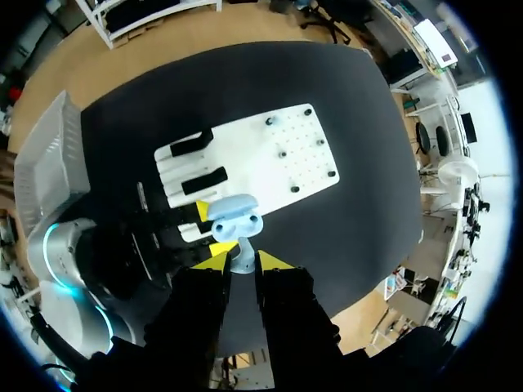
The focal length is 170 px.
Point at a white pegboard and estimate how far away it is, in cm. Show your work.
Location: (274, 159)
Endpoints: (231, 122), (262, 214)
Size in pixels = sqrt((262 - 231)^2 + (214 - 122)^2) = 97 px
True size ≈ 15.8 cm
Distance = focal length * true size / size in pixels = 170 * 15.8 / 97 = 27.7 cm
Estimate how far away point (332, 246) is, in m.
0.30
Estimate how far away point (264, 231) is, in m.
0.28
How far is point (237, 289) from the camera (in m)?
0.28
